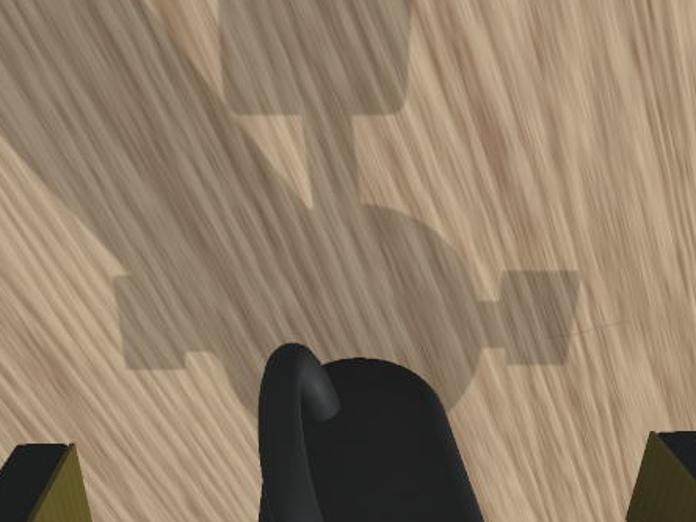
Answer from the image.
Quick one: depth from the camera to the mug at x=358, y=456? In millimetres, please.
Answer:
158
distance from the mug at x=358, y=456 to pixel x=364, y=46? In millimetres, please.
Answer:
117
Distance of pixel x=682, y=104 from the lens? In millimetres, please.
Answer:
180
